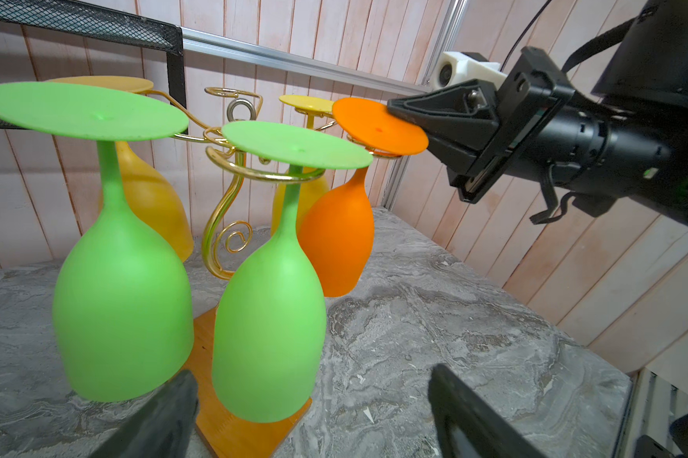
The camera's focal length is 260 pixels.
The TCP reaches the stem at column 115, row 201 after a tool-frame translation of 111 millimetres to the left, 34 millimetres up and 76 millimetres forward.
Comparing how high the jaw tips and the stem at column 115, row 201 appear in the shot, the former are lower.
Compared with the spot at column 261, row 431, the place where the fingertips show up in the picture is higher.
